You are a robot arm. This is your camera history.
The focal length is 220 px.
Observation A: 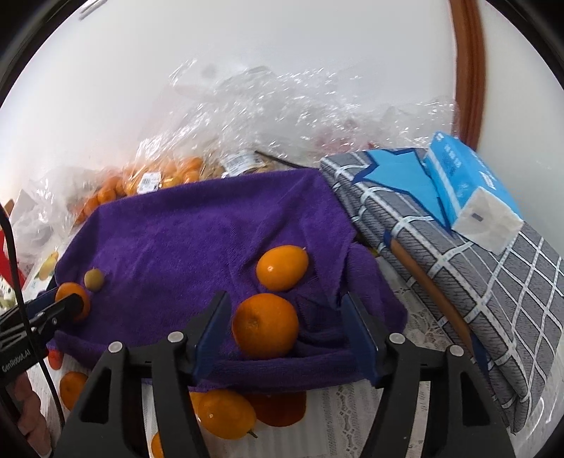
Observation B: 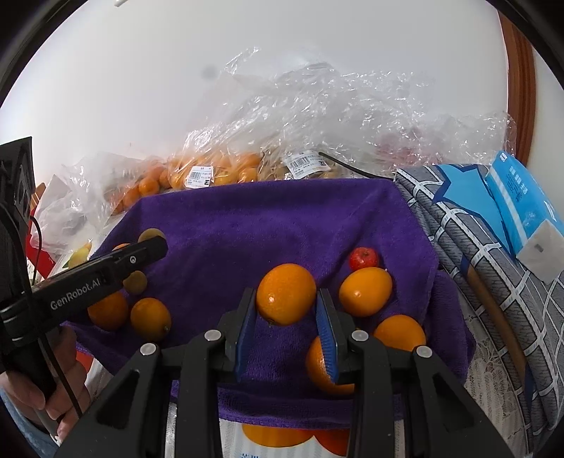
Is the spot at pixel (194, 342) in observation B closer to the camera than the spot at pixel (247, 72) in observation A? yes
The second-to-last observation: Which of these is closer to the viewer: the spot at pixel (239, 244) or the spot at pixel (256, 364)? the spot at pixel (256, 364)
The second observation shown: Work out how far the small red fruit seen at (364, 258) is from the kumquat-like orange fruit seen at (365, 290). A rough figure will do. 3cm
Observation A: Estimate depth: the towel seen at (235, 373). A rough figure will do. 9cm
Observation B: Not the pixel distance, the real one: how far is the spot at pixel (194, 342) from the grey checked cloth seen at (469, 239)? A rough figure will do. 19cm
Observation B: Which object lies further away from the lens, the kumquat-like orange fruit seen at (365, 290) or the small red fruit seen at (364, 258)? the small red fruit
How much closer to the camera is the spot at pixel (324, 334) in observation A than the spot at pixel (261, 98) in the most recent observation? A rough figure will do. 17cm
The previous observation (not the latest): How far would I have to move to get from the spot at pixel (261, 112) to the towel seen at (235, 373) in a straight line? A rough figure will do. 34cm
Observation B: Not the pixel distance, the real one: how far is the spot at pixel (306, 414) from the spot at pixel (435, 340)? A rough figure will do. 9cm
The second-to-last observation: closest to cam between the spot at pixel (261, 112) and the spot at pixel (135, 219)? the spot at pixel (135, 219)
